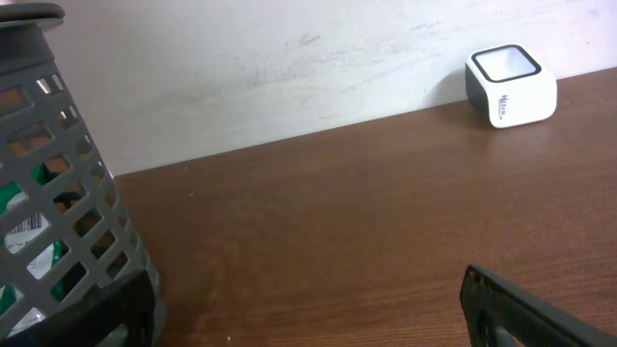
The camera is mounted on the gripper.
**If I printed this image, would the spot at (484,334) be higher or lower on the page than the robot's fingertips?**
Lower

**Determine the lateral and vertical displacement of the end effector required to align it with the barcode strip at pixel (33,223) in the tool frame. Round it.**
Left: 18 centimetres, down: 4 centimetres

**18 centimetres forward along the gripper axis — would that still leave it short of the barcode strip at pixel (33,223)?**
Nope

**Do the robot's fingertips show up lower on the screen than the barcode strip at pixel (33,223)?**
Yep

